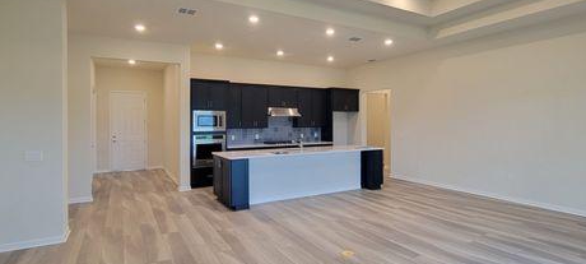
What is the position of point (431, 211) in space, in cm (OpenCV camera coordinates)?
(209, 119, 500)

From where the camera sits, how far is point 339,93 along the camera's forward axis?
28.8ft

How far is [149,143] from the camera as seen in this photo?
350 inches

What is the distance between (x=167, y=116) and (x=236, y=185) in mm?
3364

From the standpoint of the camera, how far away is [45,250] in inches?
142

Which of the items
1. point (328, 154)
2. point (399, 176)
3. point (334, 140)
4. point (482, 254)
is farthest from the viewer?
point (334, 140)

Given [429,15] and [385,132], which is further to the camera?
[385,132]

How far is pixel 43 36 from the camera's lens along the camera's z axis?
3645 millimetres

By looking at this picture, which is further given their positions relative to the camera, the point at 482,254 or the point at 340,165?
the point at 340,165

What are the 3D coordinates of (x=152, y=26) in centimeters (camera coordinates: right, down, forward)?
(-220, -166, 516)

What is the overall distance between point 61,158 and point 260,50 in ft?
14.3

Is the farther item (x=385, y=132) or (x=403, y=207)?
(x=385, y=132)

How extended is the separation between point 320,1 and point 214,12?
1494mm

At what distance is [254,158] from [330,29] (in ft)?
8.05

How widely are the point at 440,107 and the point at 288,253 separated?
4.77m

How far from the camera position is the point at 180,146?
6.38 meters

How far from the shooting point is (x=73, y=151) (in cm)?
565

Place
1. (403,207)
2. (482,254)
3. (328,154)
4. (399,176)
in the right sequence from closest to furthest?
(482,254), (403,207), (328,154), (399,176)

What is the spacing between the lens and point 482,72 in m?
5.92

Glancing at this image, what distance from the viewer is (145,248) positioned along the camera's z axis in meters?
3.67

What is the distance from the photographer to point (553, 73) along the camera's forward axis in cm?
495

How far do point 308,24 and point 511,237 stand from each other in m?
3.88

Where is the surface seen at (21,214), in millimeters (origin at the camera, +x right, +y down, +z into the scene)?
(-2908, 882, 3638)
